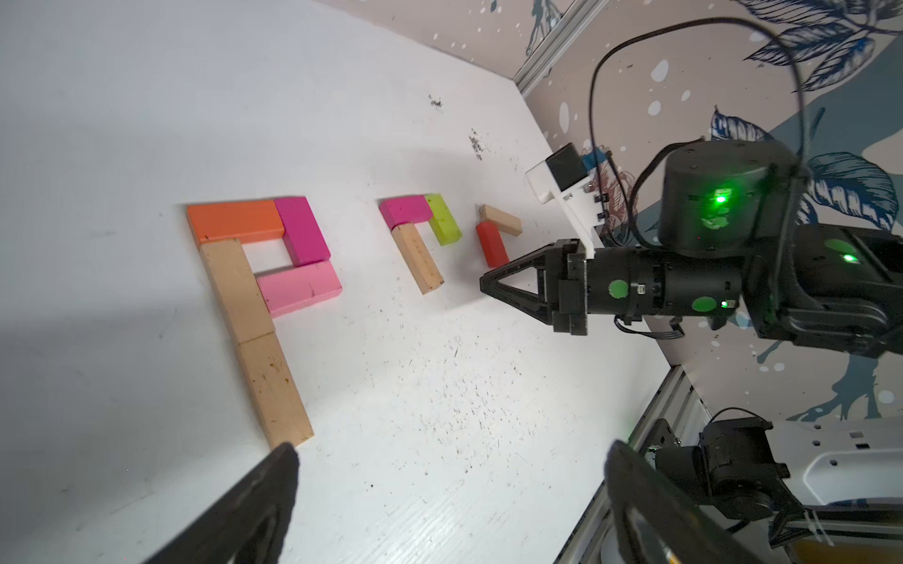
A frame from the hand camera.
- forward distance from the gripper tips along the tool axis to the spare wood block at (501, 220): 39.2 cm.
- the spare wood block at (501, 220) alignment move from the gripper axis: 7.8 cm right, 5.5 cm down.
